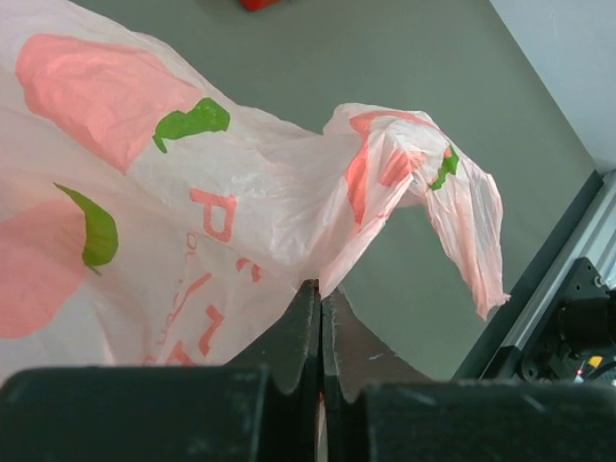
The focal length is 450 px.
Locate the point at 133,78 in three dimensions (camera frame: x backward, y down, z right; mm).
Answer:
(-187, -63, -73)

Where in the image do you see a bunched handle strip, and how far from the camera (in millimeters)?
[450,205], 183 millimeters

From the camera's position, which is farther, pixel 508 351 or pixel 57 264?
pixel 508 351

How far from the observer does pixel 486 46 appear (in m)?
0.575

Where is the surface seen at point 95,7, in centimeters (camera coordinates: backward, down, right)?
(-34.8, -17.4, -16.5)

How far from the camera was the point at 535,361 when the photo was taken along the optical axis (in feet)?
1.518

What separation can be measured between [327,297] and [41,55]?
0.523 ft

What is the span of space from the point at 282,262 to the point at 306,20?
368mm

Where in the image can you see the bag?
(176, 188)

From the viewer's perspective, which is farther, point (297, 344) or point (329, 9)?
point (329, 9)

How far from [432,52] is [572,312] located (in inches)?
13.24

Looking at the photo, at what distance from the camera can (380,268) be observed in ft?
1.353

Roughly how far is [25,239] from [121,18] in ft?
0.657

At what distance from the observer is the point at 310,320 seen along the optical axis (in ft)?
0.361

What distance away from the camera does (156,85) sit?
7.31 inches

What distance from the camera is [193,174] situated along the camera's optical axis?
0.556 feet

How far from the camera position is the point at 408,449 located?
0.102ft

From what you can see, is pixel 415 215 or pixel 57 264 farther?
pixel 415 215

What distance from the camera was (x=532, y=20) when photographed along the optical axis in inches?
24.55
